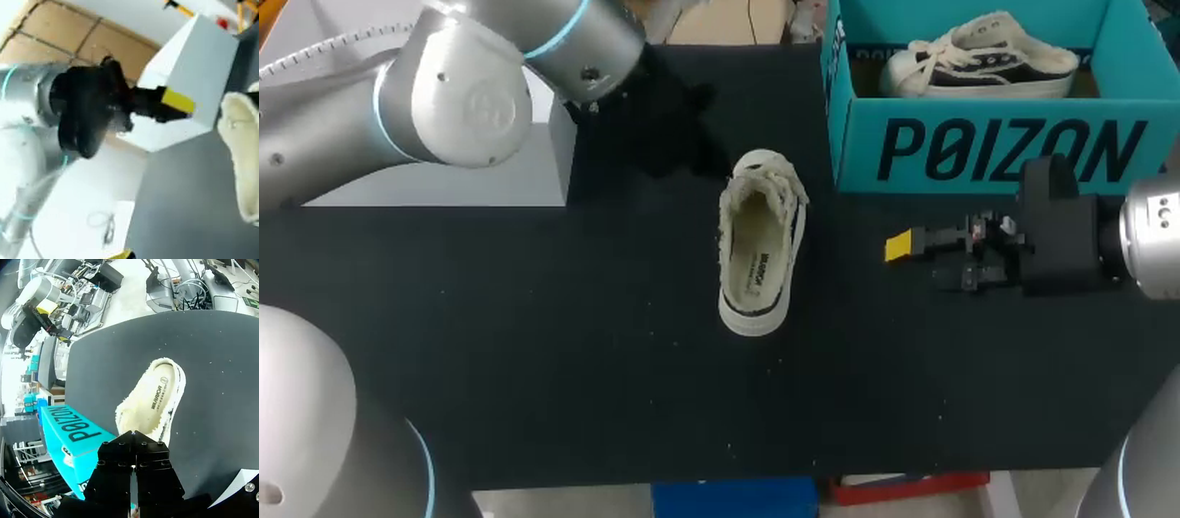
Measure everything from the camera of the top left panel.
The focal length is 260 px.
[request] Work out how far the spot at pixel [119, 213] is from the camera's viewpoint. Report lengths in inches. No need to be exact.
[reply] 59 inches
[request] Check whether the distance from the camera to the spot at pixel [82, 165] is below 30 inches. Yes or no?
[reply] no
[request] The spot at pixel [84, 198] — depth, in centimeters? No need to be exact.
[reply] 163 centimeters
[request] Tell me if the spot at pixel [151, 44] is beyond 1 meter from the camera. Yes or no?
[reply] yes
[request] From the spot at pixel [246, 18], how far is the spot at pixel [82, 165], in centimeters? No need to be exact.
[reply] 194 centimeters
